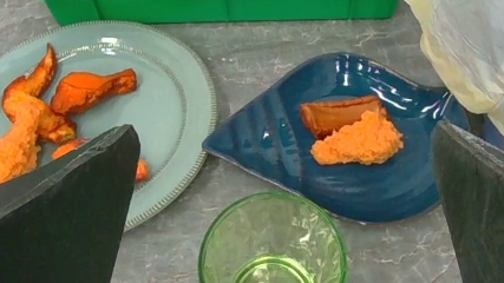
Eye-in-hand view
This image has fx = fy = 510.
distance from camera to the teal plate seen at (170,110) (mm) = 442
the teal plate left or right of hand = left
approach-axis distance from the fingertips to the blue dish seen at (372,193) (mm) = 99
